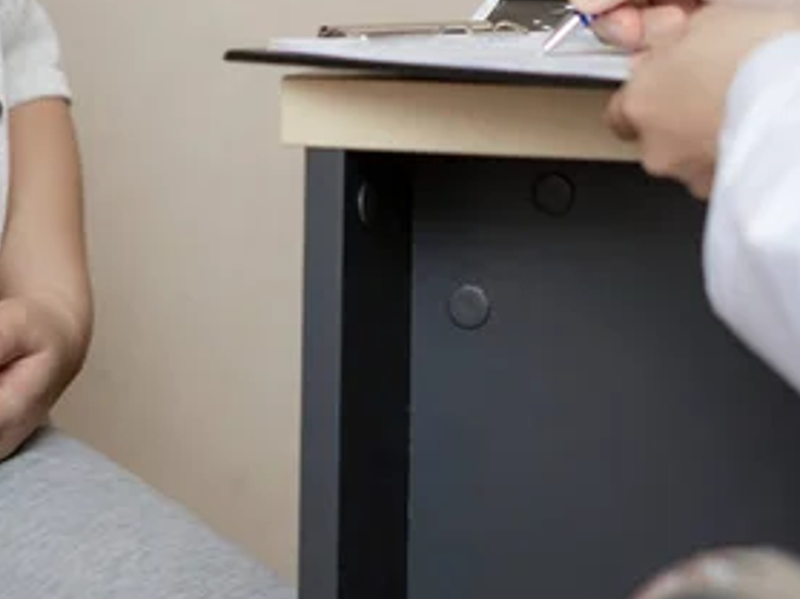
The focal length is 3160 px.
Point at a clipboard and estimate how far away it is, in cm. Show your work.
Location: (463, 44)
Edge pixels: (225, 55), (623, 53)
Span in pixels = √((623 - 225)² + (55 - 53)²) = 398 px
Actual span ≈ 18.5 cm
Distance = focal length · actual span / span in pixels = 3160 · 18.5 / 398 = 146.9 cm
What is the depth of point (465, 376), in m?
1.583
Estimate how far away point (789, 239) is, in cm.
112.1
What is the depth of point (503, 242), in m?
1.570
